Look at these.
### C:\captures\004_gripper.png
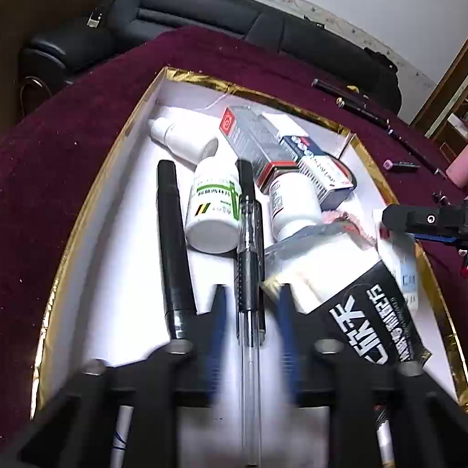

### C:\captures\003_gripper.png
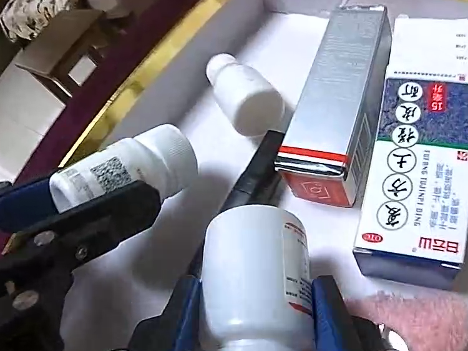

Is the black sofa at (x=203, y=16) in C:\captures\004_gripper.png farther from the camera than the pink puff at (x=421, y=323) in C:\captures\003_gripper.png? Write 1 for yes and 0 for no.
1
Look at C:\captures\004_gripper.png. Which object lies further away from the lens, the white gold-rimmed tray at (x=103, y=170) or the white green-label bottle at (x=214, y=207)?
white green-label bottle
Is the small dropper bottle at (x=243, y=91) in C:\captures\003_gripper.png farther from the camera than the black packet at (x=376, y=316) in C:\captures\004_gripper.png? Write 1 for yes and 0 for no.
1
